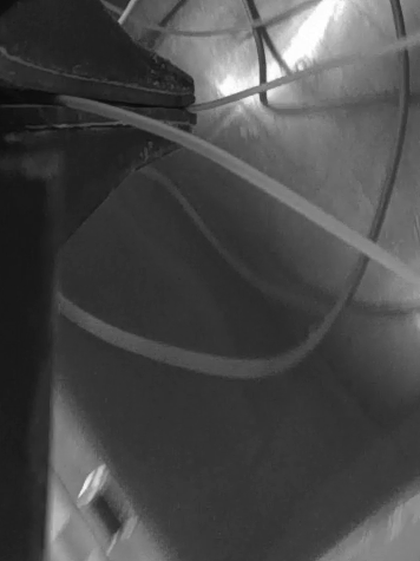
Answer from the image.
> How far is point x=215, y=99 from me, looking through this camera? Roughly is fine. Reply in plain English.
The camera sees point x=215, y=99 at a depth of 20cm.
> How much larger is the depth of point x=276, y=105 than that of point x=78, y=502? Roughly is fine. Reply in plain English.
The distance from the camera to point x=276, y=105 minus the distance to point x=78, y=502 comes out to 5cm.
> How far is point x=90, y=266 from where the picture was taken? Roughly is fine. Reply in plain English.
Point x=90, y=266 is at a depth of 17cm.
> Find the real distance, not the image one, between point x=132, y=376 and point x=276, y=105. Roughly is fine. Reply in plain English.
The actual distance between point x=132, y=376 and point x=276, y=105 is close to 8cm.
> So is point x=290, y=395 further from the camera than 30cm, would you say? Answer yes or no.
No.
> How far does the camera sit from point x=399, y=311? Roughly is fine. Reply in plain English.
Relative to the camera, point x=399, y=311 sits at a depth of 19cm.
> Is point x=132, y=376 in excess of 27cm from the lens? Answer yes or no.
No.
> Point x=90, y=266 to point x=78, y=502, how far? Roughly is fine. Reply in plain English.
The distance from point x=90, y=266 to point x=78, y=502 is 5cm.
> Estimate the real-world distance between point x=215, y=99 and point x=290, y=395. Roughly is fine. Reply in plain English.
Going straight from point x=215, y=99 to point x=290, y=395 covers 8cm.
